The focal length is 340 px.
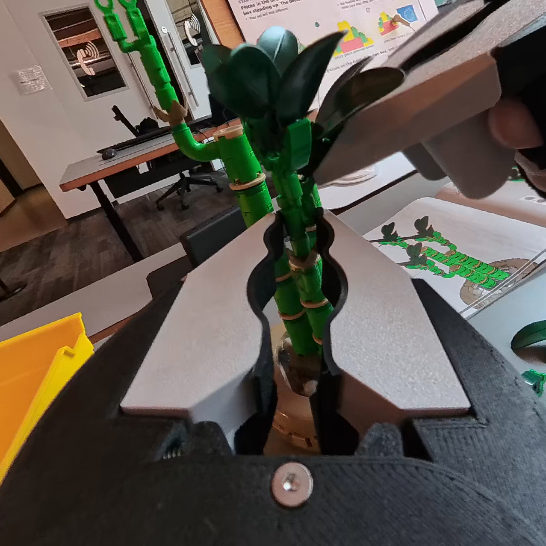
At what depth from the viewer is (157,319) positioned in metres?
0.09

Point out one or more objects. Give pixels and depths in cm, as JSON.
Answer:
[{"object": "open booklet", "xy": [470, 246], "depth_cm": 32.1}, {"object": "green Lego bamboo plant", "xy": [243, 162], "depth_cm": 15.1}]

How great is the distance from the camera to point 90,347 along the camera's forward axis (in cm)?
24.7

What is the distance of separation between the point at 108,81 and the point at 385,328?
4.66 m

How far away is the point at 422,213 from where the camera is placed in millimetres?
396

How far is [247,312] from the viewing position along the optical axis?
87mm

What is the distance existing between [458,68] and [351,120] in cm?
3.5

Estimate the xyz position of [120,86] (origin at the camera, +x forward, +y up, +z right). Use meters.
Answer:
(3.855, 2.120, -1.670)

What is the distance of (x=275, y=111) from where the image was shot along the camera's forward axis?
0.10 m

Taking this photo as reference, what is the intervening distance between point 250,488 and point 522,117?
0.13 meters

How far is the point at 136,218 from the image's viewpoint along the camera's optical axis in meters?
3.57

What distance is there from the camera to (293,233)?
136 mm

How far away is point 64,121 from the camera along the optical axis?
149.79 inches

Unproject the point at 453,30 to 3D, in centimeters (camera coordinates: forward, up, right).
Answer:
(11.8, 9.3, 7.0)

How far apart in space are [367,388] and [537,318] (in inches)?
9.53
